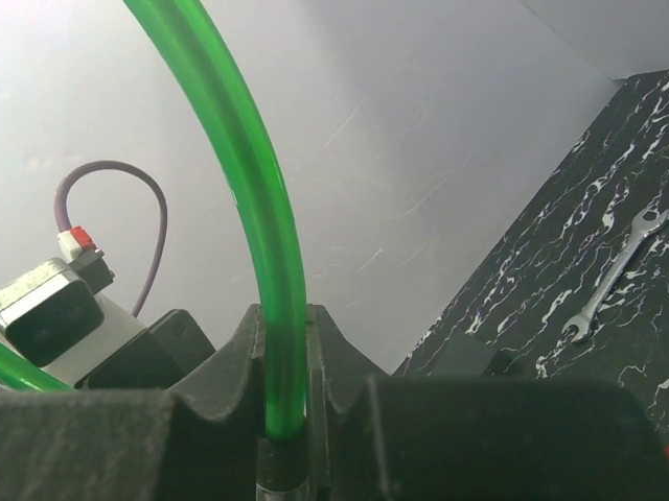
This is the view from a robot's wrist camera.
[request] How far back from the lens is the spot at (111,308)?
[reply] about 24.1 cm
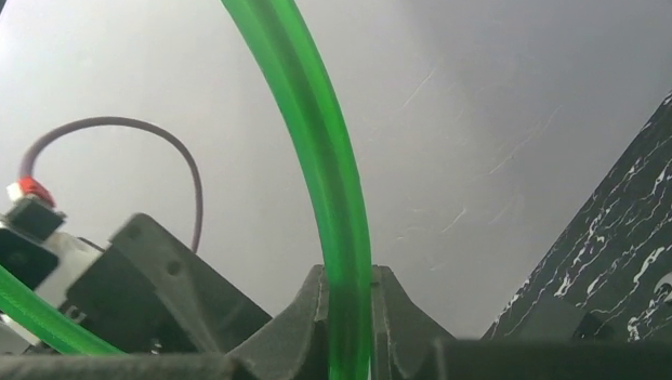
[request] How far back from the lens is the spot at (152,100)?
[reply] about 78.8 cm
